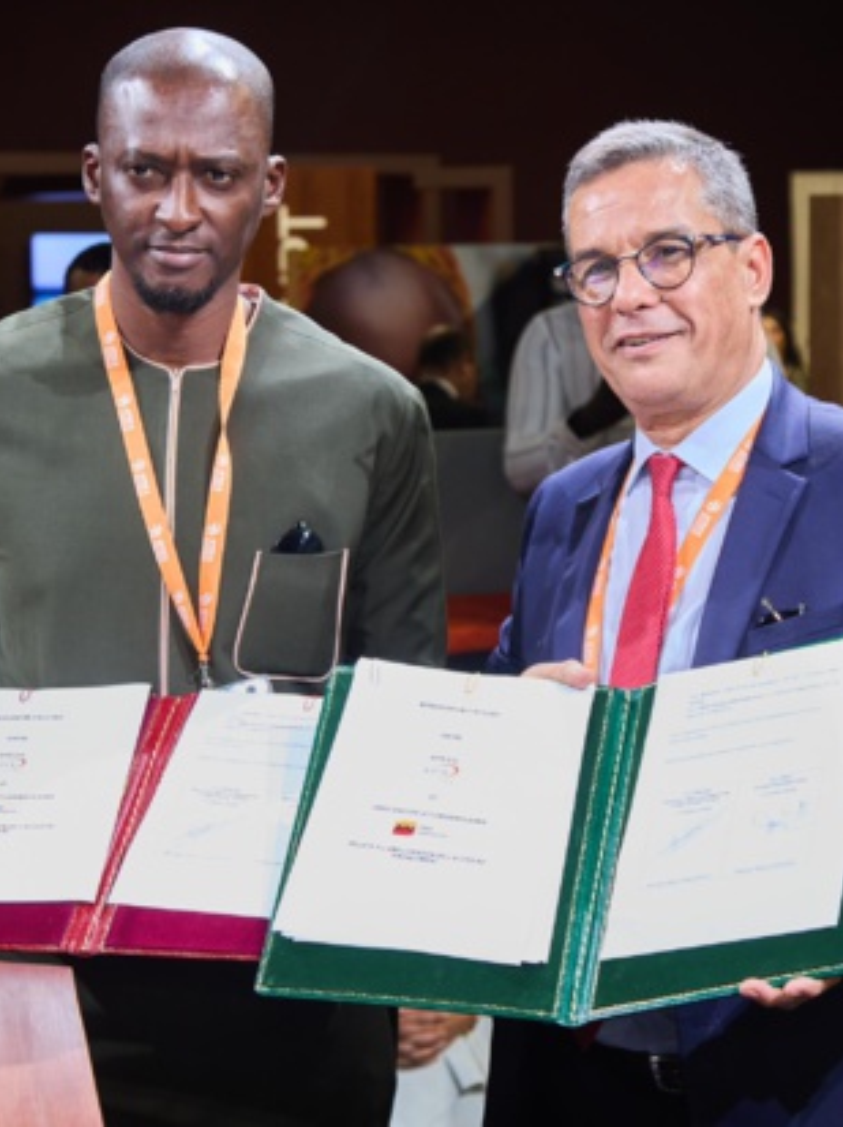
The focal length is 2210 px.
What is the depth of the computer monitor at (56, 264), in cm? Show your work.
Edge pixels: (28, 239), (109, 239)
Real size: about 23.2 cm
Size in the image = 109 - 28 = 81 px
Depth = focal length * real size / size in the image = 2210 * 23.2 / 81 = 633.0 cm
